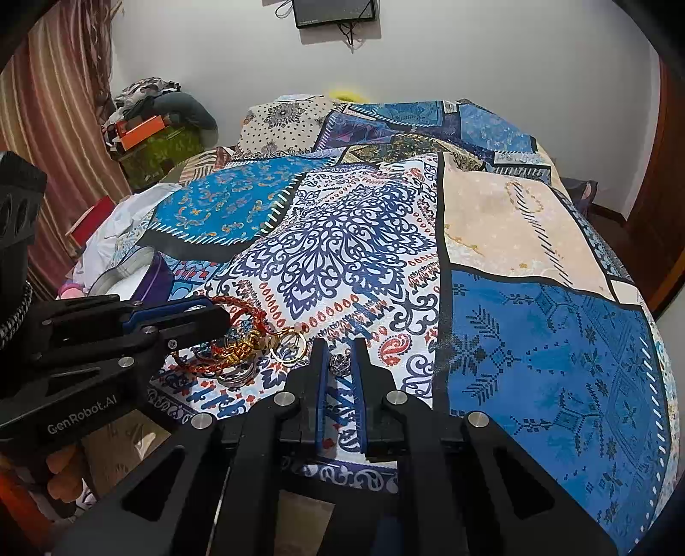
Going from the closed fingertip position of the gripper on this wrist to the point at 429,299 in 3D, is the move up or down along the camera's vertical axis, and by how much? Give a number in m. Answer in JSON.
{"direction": "up", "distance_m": 0.028}

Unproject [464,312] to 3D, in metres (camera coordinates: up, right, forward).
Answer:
(-0.015, 0.067, 0.124)

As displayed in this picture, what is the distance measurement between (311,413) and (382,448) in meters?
0.02

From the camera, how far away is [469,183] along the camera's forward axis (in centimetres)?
22.8

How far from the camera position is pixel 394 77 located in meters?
1.03

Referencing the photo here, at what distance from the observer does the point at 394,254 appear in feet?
0.52

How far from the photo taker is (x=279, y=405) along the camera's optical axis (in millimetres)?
74

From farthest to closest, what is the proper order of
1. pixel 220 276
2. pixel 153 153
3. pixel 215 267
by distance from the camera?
pixel 153 153 > pixel 215 267 > pixel 220 276

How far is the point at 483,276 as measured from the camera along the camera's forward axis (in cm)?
14.1

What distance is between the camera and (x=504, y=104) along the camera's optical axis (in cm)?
93.3

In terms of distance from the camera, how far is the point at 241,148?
1.892ft

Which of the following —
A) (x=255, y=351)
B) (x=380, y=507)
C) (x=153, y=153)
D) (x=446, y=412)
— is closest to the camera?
(x=380, y=507)

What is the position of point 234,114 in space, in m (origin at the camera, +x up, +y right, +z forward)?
(1.072, -0.630, 1.350)

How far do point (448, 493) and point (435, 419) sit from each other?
2.8 cm

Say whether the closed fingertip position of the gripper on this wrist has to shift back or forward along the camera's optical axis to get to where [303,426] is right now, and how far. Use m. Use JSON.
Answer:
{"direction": "back", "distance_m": 0.060}

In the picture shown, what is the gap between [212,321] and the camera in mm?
128

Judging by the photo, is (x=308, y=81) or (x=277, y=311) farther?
(x=308, y=81)

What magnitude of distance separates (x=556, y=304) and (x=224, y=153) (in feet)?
3.70

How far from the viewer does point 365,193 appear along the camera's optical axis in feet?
0.67

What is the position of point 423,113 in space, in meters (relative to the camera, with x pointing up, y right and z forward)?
(0.488, 0.256, 0.615)

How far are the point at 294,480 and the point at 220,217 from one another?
0.966 ft

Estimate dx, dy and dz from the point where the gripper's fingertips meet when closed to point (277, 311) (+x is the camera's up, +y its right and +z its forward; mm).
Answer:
(21, -31, 11)

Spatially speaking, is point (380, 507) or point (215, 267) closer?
point (380, 507)

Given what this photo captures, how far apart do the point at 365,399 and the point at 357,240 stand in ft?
0.35

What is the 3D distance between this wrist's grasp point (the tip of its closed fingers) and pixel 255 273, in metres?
0.07

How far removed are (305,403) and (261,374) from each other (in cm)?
4.7

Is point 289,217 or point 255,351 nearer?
point 255,351
